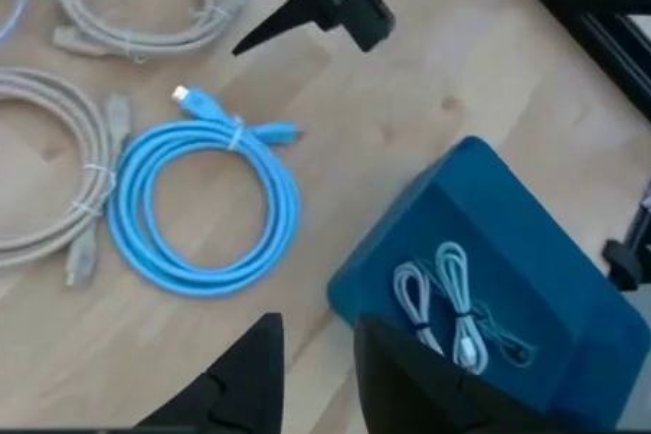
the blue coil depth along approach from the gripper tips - 27.1 centimetres.
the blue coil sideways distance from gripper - Left 6.0 centimetres.
